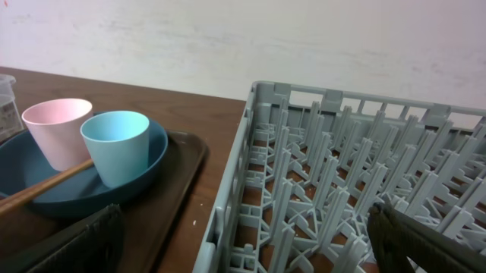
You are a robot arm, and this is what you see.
moving the gripper 8.9 centimeters forward: do the fingertips end up short of the brown tray @ (x=150, y=209)? yes
For the brown tray @ (x=150, y=209), the stationary target, which direction must the chopstick @ (x=16, y=200) be moved horizontally in the image? right
Say the robot moves its gripper 26 centimeters forward in the direction it's pointing. Would the fingertips end up past where they'd be level with the chopstick @ (x=16, y=200)? yes
